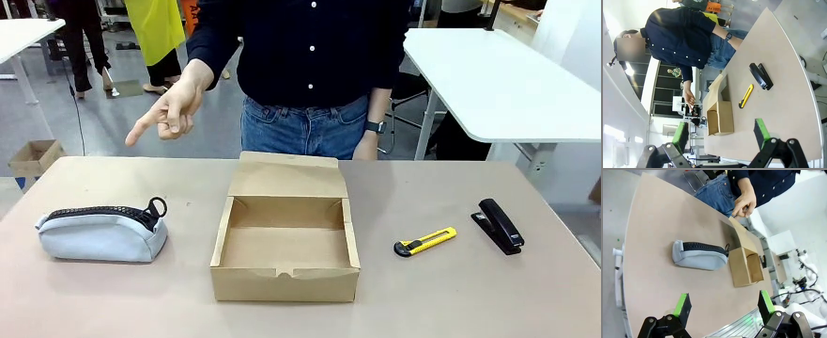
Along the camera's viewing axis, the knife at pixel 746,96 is 57.6 cm out.
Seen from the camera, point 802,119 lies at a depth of 28.2 cm.
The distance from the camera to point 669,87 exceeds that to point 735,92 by 604.4 cm.
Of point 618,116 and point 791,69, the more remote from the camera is point 618,116.
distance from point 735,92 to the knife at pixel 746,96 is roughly 12.7 cm
